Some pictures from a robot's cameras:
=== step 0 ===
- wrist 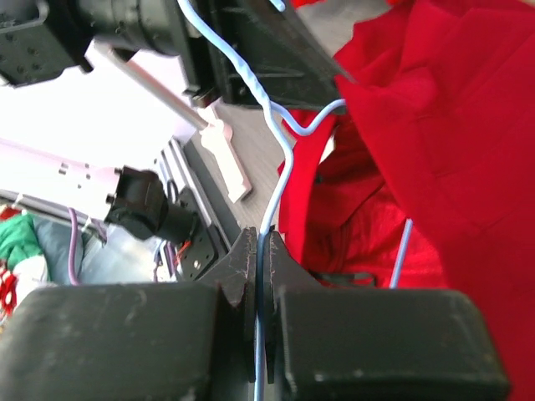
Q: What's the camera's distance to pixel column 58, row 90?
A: roughly 24.4 inches
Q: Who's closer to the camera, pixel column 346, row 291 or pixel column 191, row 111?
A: pixel column 346, row 291
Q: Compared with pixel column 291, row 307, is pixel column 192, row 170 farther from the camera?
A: yep
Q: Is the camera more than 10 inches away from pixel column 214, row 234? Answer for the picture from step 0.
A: yep
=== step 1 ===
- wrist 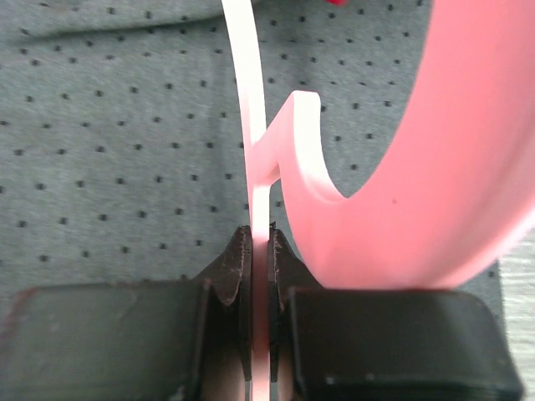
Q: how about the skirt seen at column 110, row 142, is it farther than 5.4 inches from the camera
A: yep
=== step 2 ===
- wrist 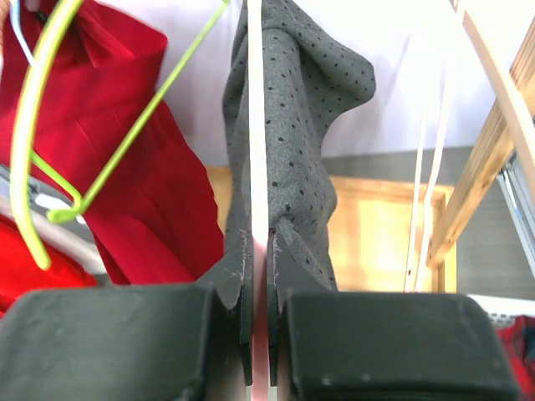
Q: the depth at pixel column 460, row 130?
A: roughly 25.3 inches
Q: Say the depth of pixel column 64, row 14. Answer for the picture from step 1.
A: roughly 9.1 inches
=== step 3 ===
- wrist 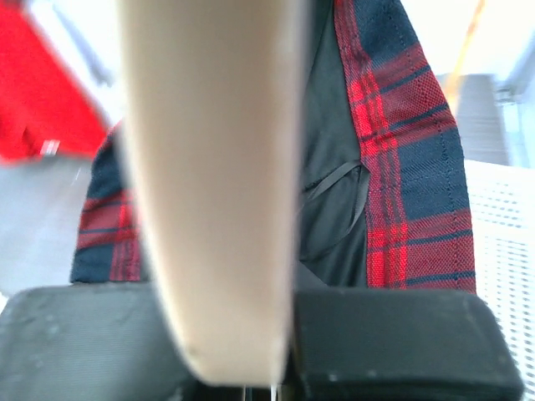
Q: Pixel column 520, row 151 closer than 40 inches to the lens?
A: yep
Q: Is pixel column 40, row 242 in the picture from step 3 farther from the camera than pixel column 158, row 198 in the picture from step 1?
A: yep
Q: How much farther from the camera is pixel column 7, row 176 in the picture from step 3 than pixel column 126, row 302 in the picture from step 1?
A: 28.3 inches
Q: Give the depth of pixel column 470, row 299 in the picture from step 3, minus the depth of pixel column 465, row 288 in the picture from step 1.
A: -7.4 inches
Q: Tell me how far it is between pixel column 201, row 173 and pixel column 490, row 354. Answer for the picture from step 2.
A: roughly 20.9 inches
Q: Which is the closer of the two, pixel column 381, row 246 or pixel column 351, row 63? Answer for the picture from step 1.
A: pixel column 381, row 246
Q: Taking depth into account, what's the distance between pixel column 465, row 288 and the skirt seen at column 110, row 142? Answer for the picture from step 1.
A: roughly 10.4 inches
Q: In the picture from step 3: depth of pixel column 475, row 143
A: roughly 24.0 inches
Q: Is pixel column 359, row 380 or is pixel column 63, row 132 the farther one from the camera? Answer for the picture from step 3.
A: pixel column 63, row 132
